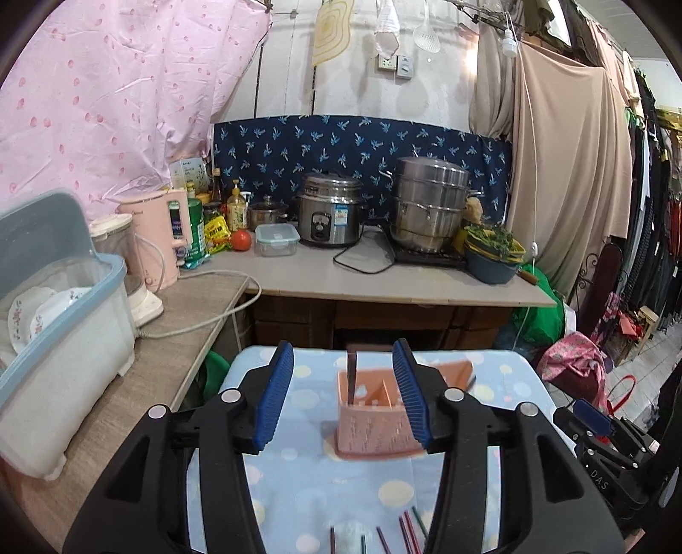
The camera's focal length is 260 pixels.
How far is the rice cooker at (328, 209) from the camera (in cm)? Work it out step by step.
Actual span ~ 25.4 cm
Opposite edges: (298, 209), (365, 209)
Span in the image = 365 - 298 = 67 px
Distance from the camera = focal length * actual span / span in the image = 260 * 25.4 / 67 = 98.6 cm
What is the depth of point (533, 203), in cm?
97.1
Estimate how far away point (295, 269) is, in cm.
80.6
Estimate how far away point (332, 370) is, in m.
0.495
